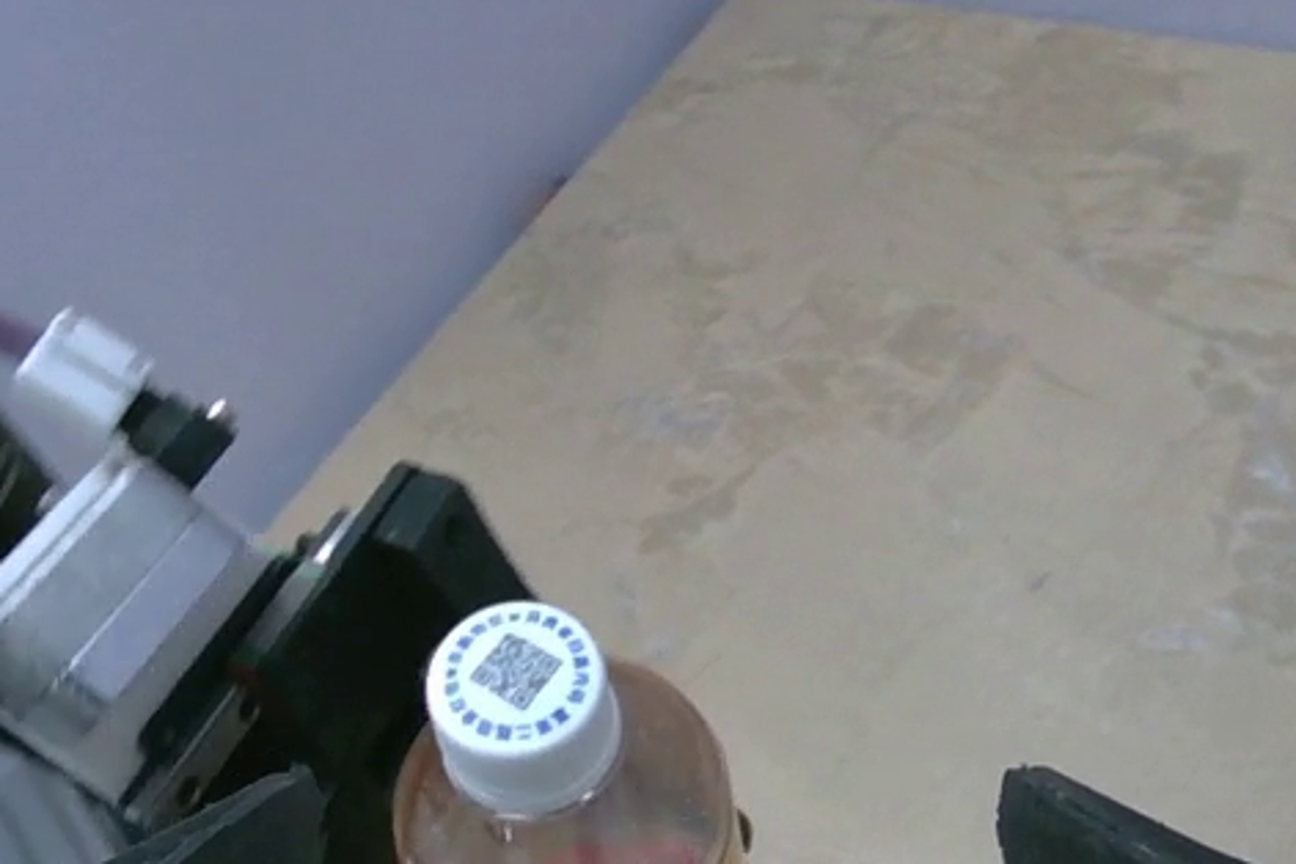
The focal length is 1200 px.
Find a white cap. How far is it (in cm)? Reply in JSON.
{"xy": [515, 683], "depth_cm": 19.5}
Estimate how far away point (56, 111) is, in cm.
65.5
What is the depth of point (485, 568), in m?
0.278
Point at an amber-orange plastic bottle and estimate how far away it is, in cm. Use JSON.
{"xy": [573, 859], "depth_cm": 21.2}
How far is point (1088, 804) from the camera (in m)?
0.119
